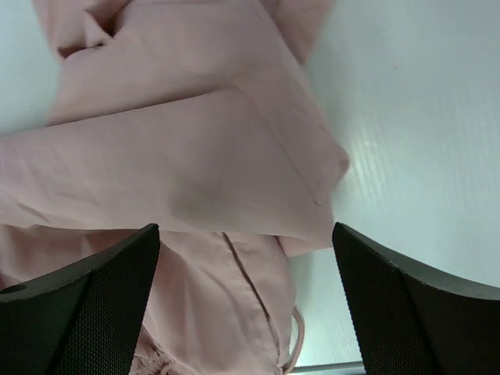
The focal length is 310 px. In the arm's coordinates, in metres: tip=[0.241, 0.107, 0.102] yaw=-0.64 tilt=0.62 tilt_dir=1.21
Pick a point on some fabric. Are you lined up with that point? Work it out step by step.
Fabric: at (188, 128)
Where the gripper would land if lowered vertically: (250, 218)
Error right in the image ≈ -0.032 m
Error up in the image ≈ 0.048 m
Image right, in the arm's axes = (cos(yaw), sin(yaw)) = (cos(-0.64), sin(-0.64)) = (0.802, -0.597)
Image up, in the arm's axes = (-sin(yaw), cos(yaw)) = (0.597, 0.802)
Move = error right · image right + error up · image up = -0.032 · (0.802, -0.597) + 0.048 · (0.597, 0.802) = (0.003, 0.058) m
Target = tip + move = (0.241, 0.107) + (0.003, 0.058) = (0.244, 0.165) m
Length of the move = √(0.003² + 0.058²) = 0.058 m
Lined up (within 0.02 m)? 0.058 ≥ 0.02, so no
